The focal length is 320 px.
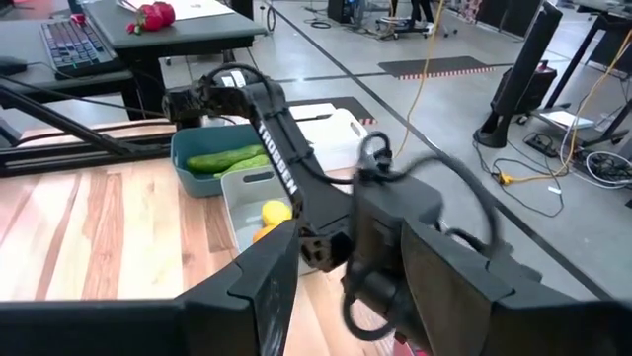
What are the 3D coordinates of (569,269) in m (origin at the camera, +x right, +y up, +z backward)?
(1.306, -0.465, -1.655)

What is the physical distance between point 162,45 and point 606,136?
3280 mm

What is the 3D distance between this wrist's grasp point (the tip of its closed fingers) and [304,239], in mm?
229

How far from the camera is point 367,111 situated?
288.3cm

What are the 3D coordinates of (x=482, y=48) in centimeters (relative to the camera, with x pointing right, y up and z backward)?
(238.8, 191.6, -465.1)

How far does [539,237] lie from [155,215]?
2.019m

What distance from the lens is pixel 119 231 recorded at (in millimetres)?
543

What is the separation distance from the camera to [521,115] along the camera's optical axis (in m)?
2.971

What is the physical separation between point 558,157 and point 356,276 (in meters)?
2.902

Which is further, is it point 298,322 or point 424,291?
point 298,322

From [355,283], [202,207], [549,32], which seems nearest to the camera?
[355,283]

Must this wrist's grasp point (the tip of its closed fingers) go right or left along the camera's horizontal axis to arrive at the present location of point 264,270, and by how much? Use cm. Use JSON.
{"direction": "left", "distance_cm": 2.2}

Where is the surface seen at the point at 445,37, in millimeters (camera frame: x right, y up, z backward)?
(1984, 2237, -4985)

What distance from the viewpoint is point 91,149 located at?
0.692 m

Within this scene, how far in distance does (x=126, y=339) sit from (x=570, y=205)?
8.602 feet

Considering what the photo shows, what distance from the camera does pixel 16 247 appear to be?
500 mm

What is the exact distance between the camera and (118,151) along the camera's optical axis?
686 mm

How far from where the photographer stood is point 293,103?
2840mm

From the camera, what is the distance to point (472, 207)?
2.006 metres

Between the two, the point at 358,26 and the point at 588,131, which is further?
the point at 358,26

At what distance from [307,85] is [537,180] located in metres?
2.108

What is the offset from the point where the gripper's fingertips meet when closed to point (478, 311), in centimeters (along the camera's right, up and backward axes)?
(2.1, -0.7, 4.6)

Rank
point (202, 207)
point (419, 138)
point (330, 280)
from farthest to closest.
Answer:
1. point (419, 138)
2. point (202, 207)
3. point (330, 280)

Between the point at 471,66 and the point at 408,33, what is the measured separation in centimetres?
134.3

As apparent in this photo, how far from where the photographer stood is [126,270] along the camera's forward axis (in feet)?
1.601

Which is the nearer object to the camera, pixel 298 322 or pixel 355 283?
pixel 355 283

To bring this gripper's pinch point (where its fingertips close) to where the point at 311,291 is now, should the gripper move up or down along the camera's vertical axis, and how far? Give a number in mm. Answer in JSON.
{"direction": "down", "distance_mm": 151}
